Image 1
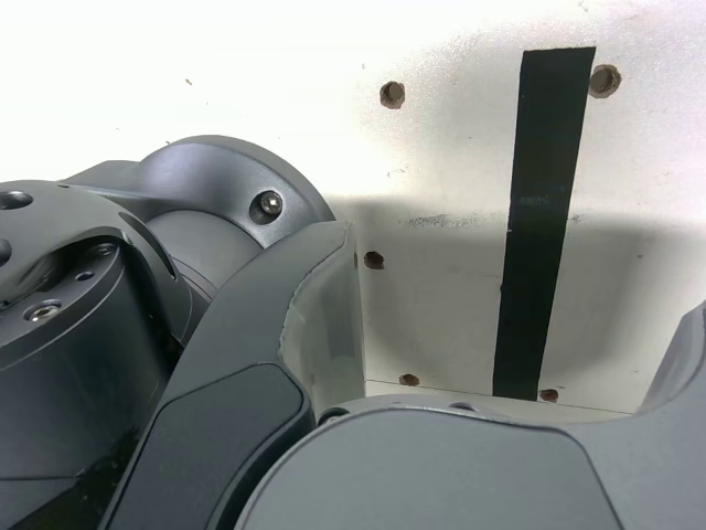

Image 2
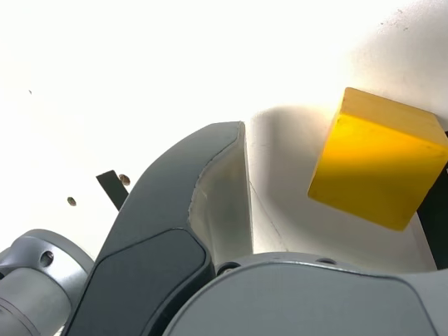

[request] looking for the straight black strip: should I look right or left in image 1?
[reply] right
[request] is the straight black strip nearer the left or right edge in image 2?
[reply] right
